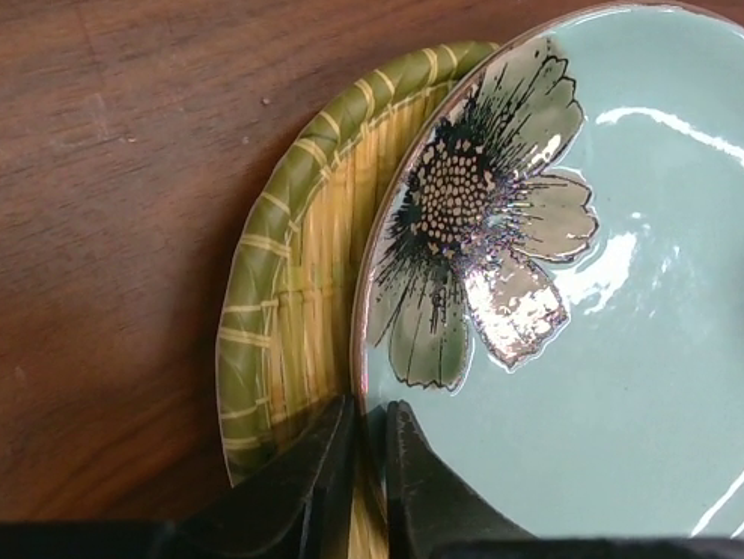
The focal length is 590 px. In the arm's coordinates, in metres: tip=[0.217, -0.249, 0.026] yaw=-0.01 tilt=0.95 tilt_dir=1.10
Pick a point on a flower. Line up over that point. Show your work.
Flower: at (481, 211)
Going straight down, the gripper lands at: (370, 415)
Gap right in the picture: about 0.032 m
Gap up in the picture: about 0.053 m
Picture right, in the arm's axes = (cos(yaw), sin(yaw)) = (cos(-0.01), sin(-0.01)) = (1.000, -0.010)
Picture up, in the arm's axes = (-sin(yaw), cos(yaw)) = (0.010, 1.000)
Move = gap right * picture right + gap up * picture up = 0.032 * (1.000, -0.010) + 0.053 * (0.010, 1.000) = (0.033, 0.053) m
Target = tip + move = (0.217, -0.249) + (0.033, 0.053) = (0.250, -0.196) m
Length of the move = sqrt(0.033^2 + 0.053^2) = 0.062 m
Already lined up (within 0.02 m)? 0.062 >= 0.02, so no
